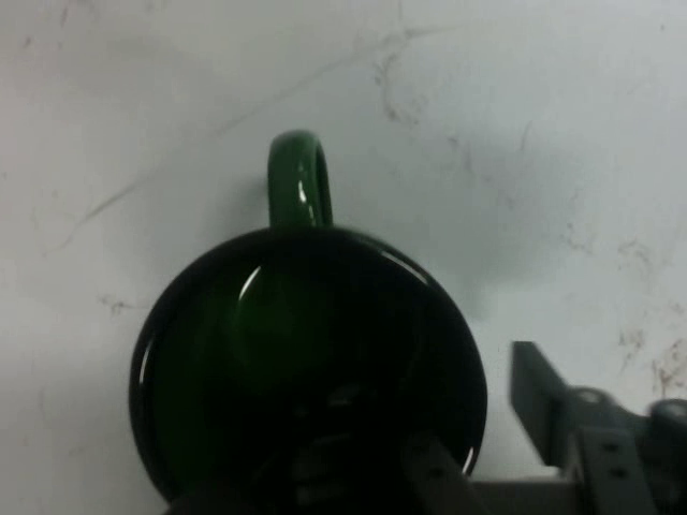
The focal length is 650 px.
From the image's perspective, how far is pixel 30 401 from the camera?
0.800 ft

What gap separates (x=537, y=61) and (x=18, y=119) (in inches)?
6.98

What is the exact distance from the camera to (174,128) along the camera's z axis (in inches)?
8.85

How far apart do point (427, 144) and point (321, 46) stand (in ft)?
0.159

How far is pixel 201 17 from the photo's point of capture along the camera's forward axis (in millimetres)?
218

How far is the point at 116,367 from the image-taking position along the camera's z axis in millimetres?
240

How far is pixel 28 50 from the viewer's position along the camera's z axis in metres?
0.222

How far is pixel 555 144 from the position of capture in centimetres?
22.2

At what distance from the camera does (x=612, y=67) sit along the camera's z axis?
21.7cm

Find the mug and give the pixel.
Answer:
(306, 366)

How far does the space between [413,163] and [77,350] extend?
0.139m

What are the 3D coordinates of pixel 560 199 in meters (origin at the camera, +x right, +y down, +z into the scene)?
(0.075, -0.020, 0.225)

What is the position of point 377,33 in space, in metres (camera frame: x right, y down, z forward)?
(0.011, -0.074, 0.217)

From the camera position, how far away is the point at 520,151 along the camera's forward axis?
0.223 meters

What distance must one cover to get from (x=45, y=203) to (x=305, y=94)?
0.326ft
